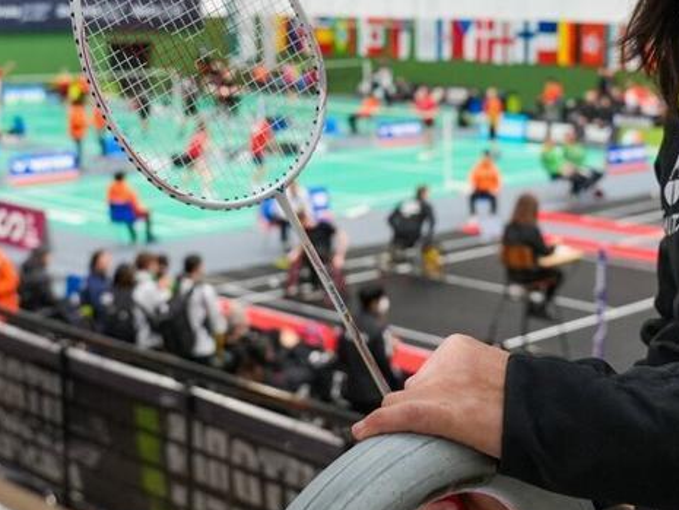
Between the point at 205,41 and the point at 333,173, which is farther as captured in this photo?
the point at 333,173

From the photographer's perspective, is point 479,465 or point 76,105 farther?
point 76,105

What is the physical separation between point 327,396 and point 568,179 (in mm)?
15249

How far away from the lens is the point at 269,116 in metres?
2.23

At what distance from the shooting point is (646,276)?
1836cm

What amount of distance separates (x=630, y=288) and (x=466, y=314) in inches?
106

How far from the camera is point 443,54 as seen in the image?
4302 centimetres

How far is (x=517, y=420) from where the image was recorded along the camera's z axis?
1025 millimetres

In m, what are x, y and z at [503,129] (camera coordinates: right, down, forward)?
(4.12, -3.17, 33.72)

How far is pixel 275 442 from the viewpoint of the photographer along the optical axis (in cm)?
629

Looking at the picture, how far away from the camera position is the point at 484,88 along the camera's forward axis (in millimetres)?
41794

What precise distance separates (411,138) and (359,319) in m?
22.4

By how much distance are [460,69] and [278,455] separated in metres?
37.2

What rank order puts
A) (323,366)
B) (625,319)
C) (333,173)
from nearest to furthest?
(323,366) < (625,319) < (333,173)

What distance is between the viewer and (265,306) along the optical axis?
55.6 ft

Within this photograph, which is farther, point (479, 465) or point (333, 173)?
point (333, 173)

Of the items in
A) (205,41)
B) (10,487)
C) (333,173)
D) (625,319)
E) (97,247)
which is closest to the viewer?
(205,41)

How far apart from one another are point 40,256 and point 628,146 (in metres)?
16.4

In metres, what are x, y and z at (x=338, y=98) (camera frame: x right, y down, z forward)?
(-0.03, -5.12, 44.22)

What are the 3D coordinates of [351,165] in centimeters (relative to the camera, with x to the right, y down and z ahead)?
(26, -188, 2854)

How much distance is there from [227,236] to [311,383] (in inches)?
437

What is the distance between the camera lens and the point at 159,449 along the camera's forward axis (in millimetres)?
7206

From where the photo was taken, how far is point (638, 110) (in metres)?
34.8
